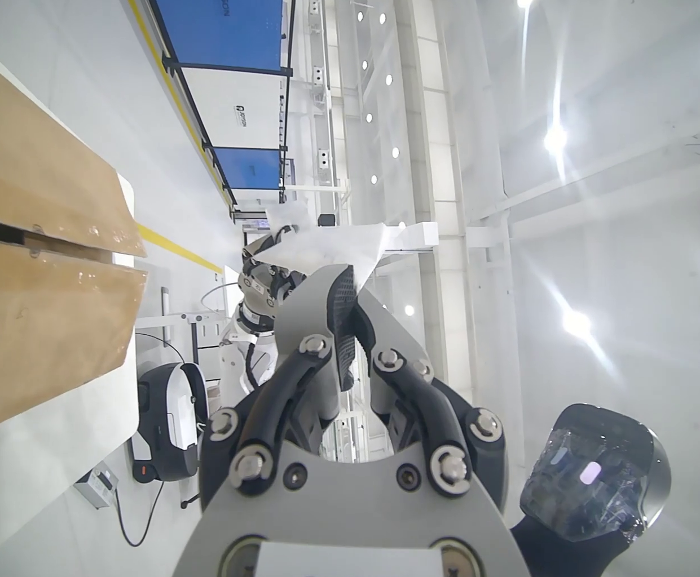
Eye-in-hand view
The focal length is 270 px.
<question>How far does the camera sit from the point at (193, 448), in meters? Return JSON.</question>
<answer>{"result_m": 1.63}</answer>
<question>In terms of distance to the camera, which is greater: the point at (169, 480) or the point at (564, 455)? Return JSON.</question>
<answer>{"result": "point at (169, 480)"}</answer>
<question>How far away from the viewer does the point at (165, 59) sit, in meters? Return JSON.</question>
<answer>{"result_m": 2.17}</answer>
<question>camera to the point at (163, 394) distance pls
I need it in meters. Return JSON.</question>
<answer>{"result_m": 1.55}</answer>
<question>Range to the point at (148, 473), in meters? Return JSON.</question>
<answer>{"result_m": 1.47}</answer>
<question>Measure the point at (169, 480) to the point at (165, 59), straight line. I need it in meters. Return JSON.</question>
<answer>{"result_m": 3.24}</answer>
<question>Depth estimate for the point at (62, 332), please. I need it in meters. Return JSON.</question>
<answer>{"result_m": 0.21}</answer>
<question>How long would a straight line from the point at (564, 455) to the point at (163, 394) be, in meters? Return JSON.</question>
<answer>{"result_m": 1.88}</answer>
